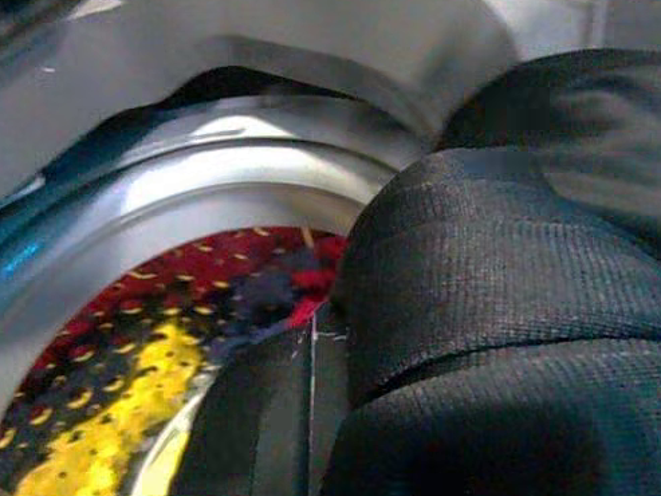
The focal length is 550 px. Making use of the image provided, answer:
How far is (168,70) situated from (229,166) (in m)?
0.080

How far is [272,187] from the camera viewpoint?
39.6 centimetres

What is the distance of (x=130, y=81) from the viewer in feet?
1.006

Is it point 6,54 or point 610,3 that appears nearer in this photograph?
point 610,3

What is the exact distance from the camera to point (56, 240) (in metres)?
0.343

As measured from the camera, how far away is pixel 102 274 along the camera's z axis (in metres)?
0.374

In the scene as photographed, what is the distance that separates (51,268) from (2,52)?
0.488 feet

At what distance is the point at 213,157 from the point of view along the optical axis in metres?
0.374

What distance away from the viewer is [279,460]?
0.070m

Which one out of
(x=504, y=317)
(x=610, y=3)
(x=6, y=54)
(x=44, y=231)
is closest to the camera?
(x=504, y=317)

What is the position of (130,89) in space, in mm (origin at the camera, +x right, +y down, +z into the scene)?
(-117, -93, 310)

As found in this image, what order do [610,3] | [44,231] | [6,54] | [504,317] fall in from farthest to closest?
[44,231]
[6,54]
[610,3]
[504,317]

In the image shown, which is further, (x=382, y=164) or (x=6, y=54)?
(x=382, y=164)

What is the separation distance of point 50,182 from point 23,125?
0.211ft

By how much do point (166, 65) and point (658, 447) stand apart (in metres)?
0.315

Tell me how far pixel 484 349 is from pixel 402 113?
8.38 inches

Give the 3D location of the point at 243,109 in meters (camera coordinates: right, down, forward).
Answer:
(-0.061, -0.096, 0.373)

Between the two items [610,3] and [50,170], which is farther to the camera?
[50,170]

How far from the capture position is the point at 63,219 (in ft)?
1.125

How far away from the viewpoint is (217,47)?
313 millimetres

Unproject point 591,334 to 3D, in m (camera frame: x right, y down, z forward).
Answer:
(0.031, 0.010, 0.067)

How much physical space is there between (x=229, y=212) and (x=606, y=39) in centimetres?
28.1

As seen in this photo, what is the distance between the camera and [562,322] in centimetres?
6.6
